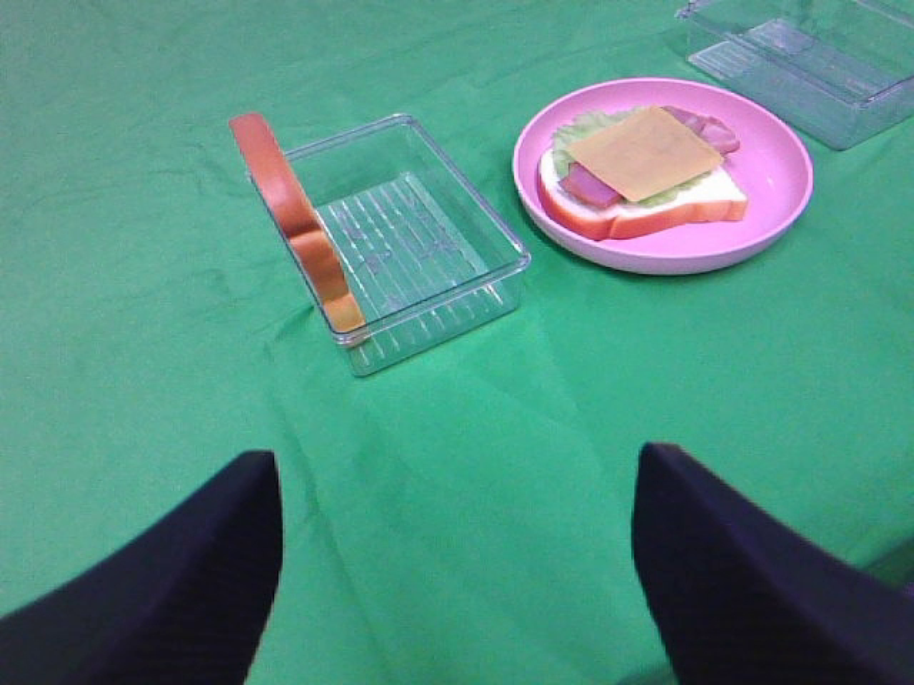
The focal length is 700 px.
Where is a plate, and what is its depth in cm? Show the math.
Location: (769, 164)
Edges: (514, 175), (813, 175)
Apparent size = 813 − 514 = 299 px
Physical size ≈ 20.7 cm
Distance = focal length × physical size / apparent size = 700 × 20.7 / 299 = 48.5 cm
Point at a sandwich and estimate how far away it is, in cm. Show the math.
Location: (636, 171)
Edges: (537, 186), (726, 157)
Apparent size = √((726 − 537)² + (186 − 157)²) = 191 px
Physical size ≈ 13.7 cm
Distance = focal length × physical size / apparent size = 700 × 13.7 / 191 = 50.2 cm
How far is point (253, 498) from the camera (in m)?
0.10
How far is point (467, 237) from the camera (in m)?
0.52
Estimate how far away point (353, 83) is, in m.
0.68
